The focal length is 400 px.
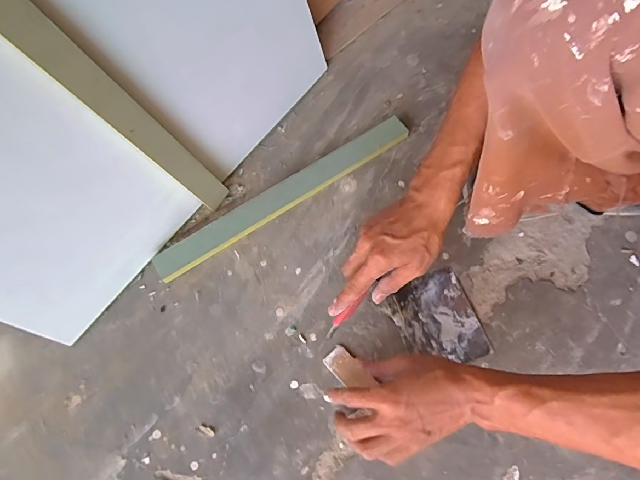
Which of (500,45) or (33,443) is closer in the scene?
(500,45)

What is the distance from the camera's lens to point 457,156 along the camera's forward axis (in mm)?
408

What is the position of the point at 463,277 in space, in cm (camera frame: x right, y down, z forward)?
(19.1, 5.0, 52.1)

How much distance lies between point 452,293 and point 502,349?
8.9 cm

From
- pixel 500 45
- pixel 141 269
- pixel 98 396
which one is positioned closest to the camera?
pixel 500 45

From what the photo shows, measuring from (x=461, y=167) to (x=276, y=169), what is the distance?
0.922ft

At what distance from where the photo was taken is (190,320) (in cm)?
51.1

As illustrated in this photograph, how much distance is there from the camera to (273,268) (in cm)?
53.5

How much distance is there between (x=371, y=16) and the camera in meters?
0.698

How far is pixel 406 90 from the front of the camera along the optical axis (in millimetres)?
635

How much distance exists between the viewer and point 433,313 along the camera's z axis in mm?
506

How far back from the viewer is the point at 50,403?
19.10 inches

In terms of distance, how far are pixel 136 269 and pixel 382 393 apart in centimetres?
35.4

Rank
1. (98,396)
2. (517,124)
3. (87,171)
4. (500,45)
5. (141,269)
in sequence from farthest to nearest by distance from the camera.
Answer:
1. (141,269)
2. (98,396)
3. (87,171)
4. (517,124)
5. (500,45)

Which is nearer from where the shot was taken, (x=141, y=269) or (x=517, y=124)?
(x=517, y=124)

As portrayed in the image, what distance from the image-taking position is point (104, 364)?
498 mm

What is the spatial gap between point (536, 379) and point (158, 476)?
41.6 centimetres

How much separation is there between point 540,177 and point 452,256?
0.163 m

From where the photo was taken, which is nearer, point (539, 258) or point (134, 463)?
point (134, 463)

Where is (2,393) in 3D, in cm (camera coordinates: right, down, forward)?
(-38.7, 18.7, 49.4)

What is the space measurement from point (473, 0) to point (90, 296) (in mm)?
775

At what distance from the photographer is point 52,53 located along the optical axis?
13.86 inches

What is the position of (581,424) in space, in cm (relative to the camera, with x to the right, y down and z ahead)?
(20.9, 14.8, 31.1)
